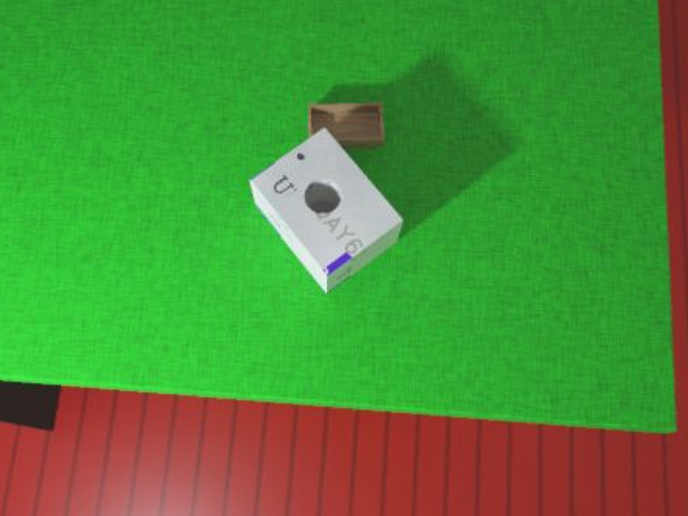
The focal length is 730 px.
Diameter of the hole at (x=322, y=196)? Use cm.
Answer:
approx. 3.1 cm
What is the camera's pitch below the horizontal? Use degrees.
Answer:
approx. 72°
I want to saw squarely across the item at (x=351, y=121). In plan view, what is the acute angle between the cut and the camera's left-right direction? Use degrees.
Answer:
approx. 84°
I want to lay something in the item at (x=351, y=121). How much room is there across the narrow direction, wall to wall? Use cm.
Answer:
approx. 3.2 cm
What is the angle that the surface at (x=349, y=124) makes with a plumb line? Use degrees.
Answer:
approx. 90°
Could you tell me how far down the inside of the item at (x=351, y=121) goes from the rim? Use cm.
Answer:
approx. 1.3 cm
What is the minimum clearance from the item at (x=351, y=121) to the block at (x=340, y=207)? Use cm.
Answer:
approx. 0.7 cm
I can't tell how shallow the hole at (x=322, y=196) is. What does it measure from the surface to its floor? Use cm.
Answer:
approx. 4.8 cm
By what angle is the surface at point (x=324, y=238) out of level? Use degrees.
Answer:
approx. 0°
